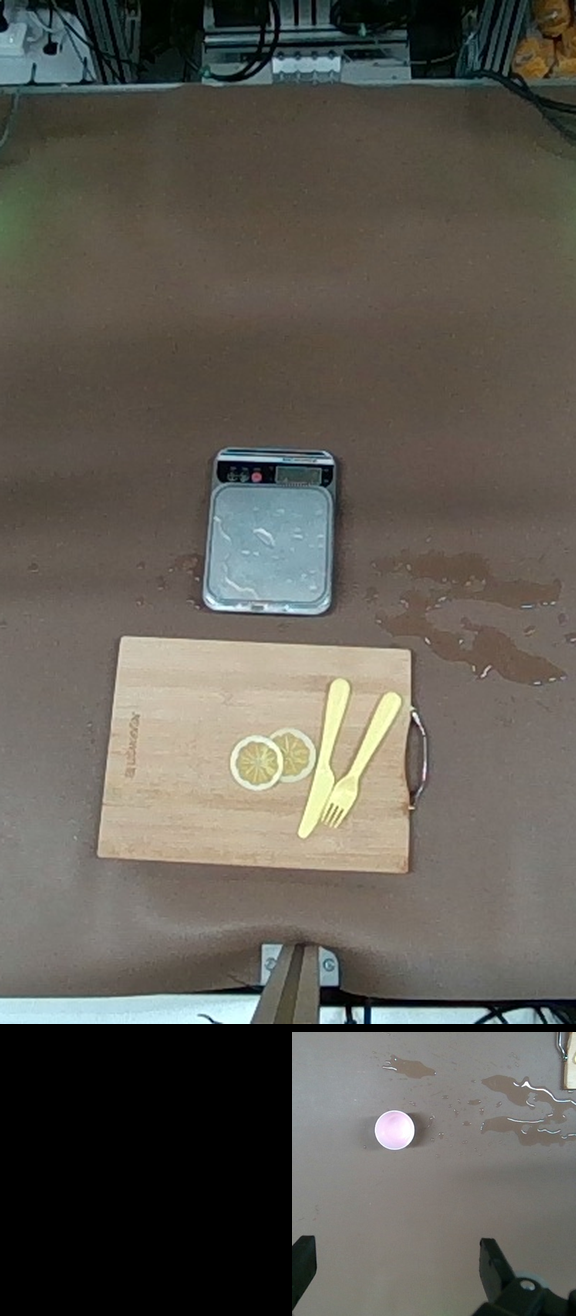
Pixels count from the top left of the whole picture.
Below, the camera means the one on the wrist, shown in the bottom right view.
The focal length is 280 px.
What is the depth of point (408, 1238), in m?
0.658
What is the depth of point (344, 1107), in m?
0.619
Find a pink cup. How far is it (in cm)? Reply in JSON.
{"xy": [394, 1130], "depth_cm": 58.3}
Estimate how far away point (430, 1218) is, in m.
0.649
